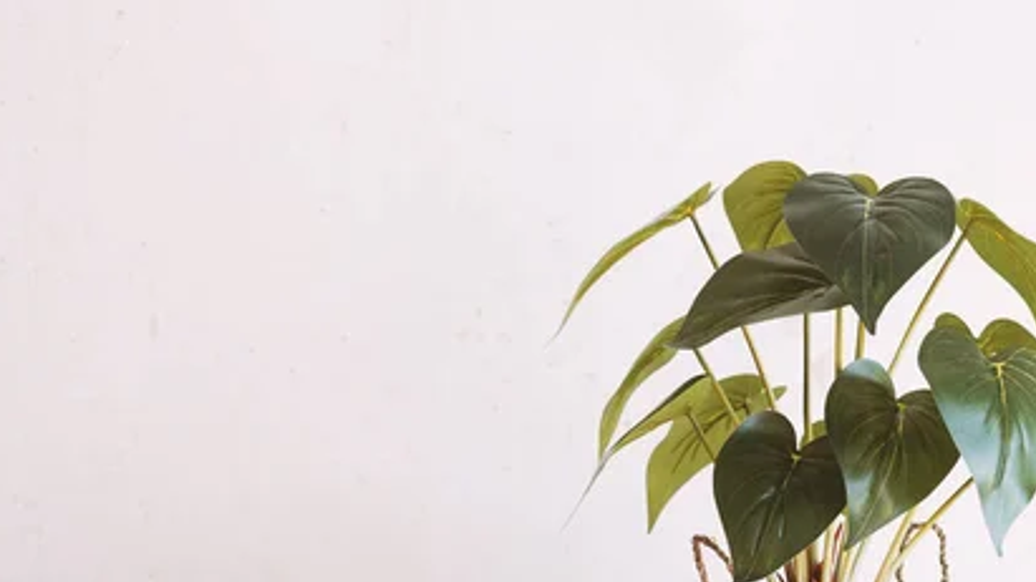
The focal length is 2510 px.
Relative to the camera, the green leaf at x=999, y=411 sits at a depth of 1.9 m.
